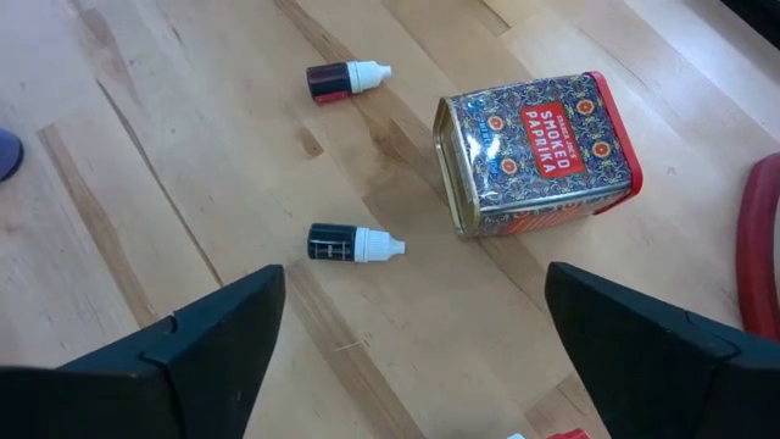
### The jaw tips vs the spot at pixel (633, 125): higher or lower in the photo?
The jaw tips are lower in the photo.

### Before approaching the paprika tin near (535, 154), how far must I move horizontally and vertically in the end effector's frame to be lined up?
It's 5.8 centimeters right and 2.0 centimeters up.

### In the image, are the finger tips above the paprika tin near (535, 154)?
No.

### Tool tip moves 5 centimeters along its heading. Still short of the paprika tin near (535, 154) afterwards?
Yes

